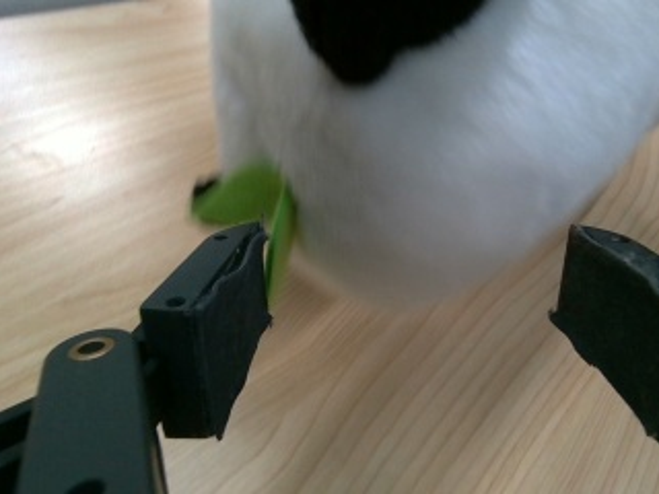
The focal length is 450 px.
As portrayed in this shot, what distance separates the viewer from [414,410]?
176 millimetres

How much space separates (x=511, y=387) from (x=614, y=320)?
11.8cm

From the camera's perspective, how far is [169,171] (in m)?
0.249

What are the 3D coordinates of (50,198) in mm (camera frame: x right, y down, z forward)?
(-133, -23, 226)

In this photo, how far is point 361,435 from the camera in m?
0.168

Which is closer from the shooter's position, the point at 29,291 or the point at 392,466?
the point at 392,466

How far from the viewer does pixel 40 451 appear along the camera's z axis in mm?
52

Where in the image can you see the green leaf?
[250, 202]

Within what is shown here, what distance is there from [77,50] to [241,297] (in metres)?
0.308

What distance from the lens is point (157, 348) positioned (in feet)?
0.244

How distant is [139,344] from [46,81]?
281mm

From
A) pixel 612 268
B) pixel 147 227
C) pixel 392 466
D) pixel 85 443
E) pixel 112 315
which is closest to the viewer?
pixel 85 443

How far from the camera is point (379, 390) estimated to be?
18.0 centimetres

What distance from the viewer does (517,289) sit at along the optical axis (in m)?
0.226

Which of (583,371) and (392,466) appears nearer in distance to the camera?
(392,466)

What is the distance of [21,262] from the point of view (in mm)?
200

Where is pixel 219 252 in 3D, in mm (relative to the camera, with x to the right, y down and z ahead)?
(-22, 1, 92)

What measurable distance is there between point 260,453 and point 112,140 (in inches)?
7.53

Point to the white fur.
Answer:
(447, 155)
